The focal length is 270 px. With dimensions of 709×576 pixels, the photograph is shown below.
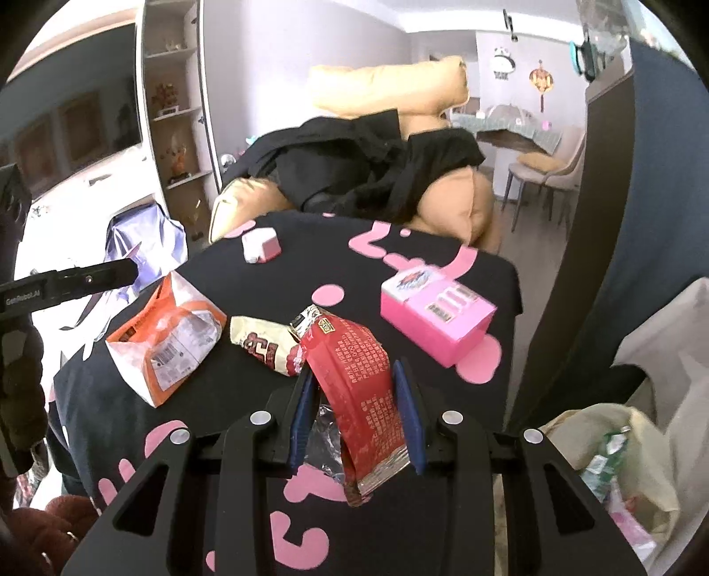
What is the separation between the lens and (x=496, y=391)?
236mm

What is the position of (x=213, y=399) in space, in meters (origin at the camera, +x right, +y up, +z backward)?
(-0.141, -0.101, -0.234)

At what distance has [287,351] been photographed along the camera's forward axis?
0.254 m

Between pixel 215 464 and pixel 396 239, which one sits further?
pixel 396 239

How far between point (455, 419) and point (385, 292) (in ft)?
0.740

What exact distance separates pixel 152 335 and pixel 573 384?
654 mm

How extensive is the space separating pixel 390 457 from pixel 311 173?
63.8cm

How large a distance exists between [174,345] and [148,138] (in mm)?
1639

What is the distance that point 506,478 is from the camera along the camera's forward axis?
0.062 meters

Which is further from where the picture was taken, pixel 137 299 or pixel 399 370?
pixel 137 299

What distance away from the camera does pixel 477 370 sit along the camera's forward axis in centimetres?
25.8

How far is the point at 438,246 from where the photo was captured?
1.514ft

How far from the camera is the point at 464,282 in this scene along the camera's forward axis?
0.378 meters

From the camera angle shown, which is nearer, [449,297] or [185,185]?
[449,297]

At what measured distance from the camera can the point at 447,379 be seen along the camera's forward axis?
0.828 feet

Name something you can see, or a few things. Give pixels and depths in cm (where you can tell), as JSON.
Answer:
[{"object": "pale liner", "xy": [653, 459]}, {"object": "cream-and-red snack packet", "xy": [266, 346], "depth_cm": 25.6}, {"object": "red foil wrapper", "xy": [359, 381], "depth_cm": 10.7}, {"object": "dark blue panel", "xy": [661, 199]}, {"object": "small white-and-pink box", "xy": [262, 244], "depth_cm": 41.6}, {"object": "pink box", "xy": [437, 315], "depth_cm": 25.8}]

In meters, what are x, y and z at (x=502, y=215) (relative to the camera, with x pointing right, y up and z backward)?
(1.250, 0.705, -2.018)

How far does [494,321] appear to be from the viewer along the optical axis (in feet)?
1.026
